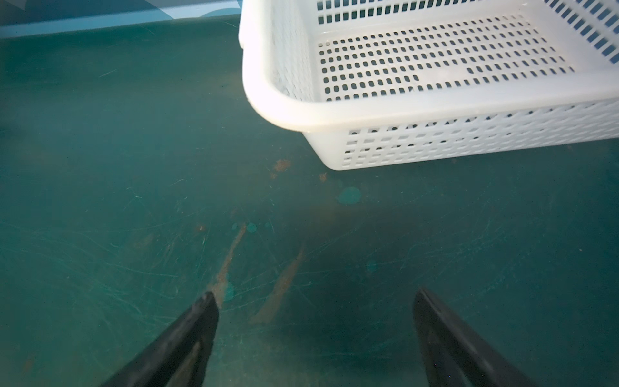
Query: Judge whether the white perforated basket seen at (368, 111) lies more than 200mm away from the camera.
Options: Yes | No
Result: No
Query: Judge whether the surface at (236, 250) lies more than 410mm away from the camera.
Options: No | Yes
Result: No
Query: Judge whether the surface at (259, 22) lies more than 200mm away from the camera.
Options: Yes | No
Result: No
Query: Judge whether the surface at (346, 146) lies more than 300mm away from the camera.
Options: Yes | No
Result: No
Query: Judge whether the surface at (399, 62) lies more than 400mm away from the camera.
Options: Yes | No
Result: No
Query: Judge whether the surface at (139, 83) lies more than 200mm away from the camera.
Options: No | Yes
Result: Yes
